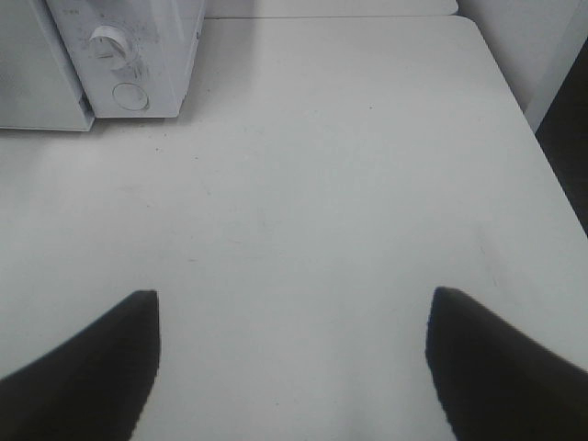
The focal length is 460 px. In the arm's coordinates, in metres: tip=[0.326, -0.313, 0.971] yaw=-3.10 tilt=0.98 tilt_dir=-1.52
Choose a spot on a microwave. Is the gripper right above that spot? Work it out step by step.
Microwave: at (139, 47)
Going straight down, the gripper lands: below the picture
Gap right in the picture ≈ -0.145 m
Gap up in the picture ≈ 0.339 m
Picture right, in the arm's axes = (cos(yaw), sin(yaw)) = (cos(-3.10), sin(-3.10)) = (-0.999, -0.042)
Picture up, in the arm's axes = (-sin(yaw), cos(yaw)) = (0.042, -0.999)
Move = gap right × picture right + gap up × picture up = -0.145 × (-0.999, -0.042) + 0.339 × (0.042, -0.999) = (0.159, -0.333) m
Target = tip + move = (0.326, -0.313) + (0.159, -0.333) = (0.485, -0.646) m
Length of the move = √(0.159² + (-0.333)²) = 0.369 m
Lined up (within 0.02 m)? 0.369 ≥ 0.02, so no
